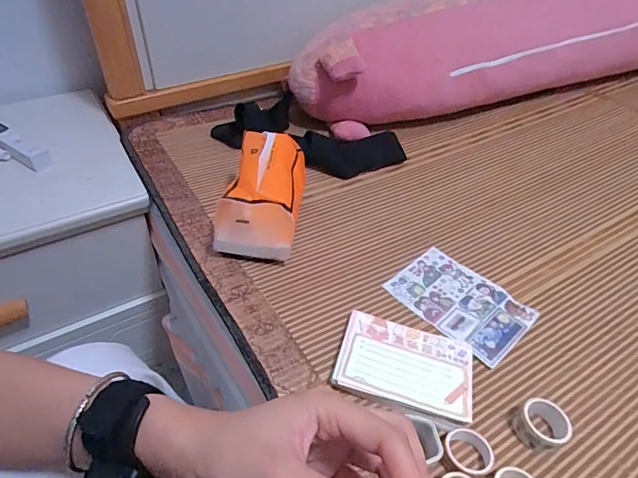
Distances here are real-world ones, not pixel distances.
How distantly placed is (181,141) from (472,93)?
1.665 feet

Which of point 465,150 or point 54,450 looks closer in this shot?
point 54,450

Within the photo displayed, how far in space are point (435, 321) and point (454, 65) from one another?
44.9 centimetres

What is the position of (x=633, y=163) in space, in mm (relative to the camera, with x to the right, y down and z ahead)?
(498, -122, 718)

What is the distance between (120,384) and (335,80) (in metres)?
0.543

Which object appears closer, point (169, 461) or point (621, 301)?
point (169, 461)

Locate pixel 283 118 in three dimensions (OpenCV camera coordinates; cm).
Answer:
(-6.4, -20.8, 72.1)

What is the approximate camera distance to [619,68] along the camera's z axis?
36.41 inches

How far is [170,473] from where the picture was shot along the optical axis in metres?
0.226

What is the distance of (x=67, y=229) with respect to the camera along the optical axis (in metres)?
0.533

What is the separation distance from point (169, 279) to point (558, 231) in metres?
0.559

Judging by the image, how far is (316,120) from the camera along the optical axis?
73.3 cm

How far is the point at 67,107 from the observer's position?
75.7 centimetres

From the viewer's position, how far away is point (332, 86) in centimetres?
66.6

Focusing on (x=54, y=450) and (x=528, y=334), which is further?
(x=528, y=334)

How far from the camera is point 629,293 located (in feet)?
1.713

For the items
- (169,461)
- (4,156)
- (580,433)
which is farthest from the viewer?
(4,156)

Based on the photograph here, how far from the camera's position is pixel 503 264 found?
1.792 feet

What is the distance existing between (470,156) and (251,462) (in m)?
0.642

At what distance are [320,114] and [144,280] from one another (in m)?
0.408

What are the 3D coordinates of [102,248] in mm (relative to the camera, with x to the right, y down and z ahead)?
(-317, 13, 589)

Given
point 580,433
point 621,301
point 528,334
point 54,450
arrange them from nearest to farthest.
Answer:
point 54,450, point 580,433, point 528,334, point 621,301

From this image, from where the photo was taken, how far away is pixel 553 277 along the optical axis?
529 mm
